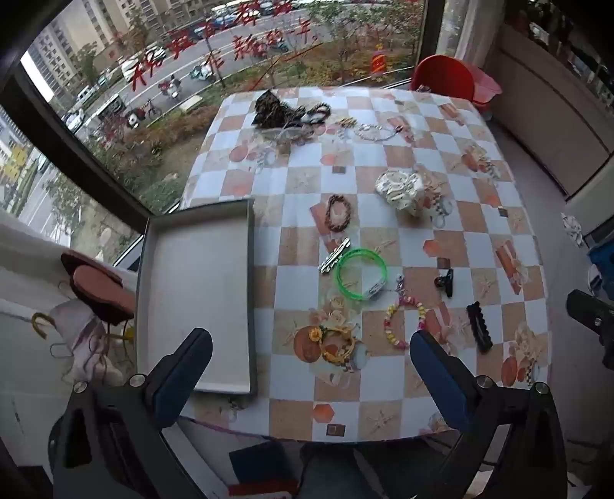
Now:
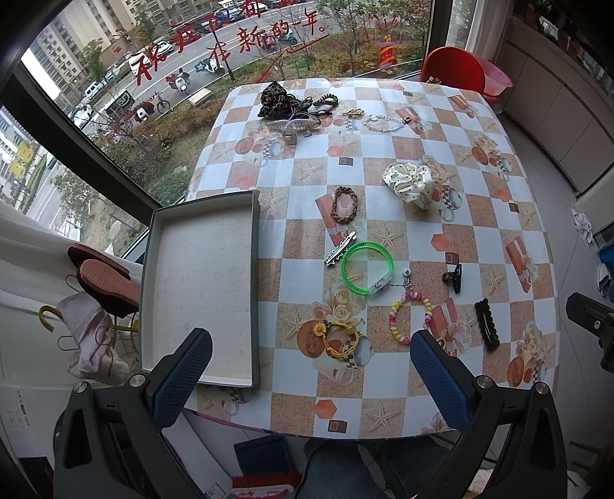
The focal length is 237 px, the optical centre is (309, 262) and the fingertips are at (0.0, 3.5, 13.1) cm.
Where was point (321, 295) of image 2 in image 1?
[317, 301]
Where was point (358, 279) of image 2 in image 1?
[353, 285]
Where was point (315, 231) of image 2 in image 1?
[309, 239]
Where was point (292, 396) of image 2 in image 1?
[290, 401]
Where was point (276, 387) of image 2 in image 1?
[274, 393]
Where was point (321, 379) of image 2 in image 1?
[318, 384]
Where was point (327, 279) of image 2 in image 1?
[322, 286]
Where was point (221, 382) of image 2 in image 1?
[218, 389]
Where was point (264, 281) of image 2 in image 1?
[259, 288]
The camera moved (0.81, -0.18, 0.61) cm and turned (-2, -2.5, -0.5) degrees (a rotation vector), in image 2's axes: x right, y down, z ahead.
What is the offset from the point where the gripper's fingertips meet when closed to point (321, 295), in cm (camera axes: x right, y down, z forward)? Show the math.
Match in image 1: (317, 301)
Lens distortion: small
Without the rotation = (317, 301) rotated by (2, 2.5, 0.5) degrees = (327, 293)
Shift in x = 327 - 321 = 6 px, too small to triangulate
Depth ≈ 33.5 cm
Right of the camera = (x - centre x) * depth / focal length = (321 - 309) * 33.5 / 237 = 1.7 cm
Down from the camera = (y - centre y) * depth / focal length = (295 - 262) * 33.5 / 237 = 4.7 cm
Offset = (right, down, depth) - fingertips = (1.7, 4.7, 33.5) - (0.0, 3.5, 13.1) = (1.7, 1.2, 20.4) cm
Would the fingertips close on that exact spot? no
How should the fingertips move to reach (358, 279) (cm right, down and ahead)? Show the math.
Match in image 1: (353, 285)
Lens distortion: small
Without the rotation = (353, 285) rotated by (2, 2.5, 0.5) degrees = (363, 277)
Shift in x = 363 - 358 = 5 px, too small to triangulate
Depth ≈ 33.6 cm
Right of the camera = (x - centre x) * depth / focal length = (358 - 309) * 33.6 / 237 = 6.9 cm
Down from the camera = (y - centre y) * depth / focal length = (279 - 262) * 33.6 / 237 = 2.4 cm
Offset = (right, down, depth) - fingertips = (6.9, 2.4, 33.6) - (0.0, 3.5, 13.1) = (6.9, -1.1, 20.5) cm
Would the fingertips close on that exact spot? no
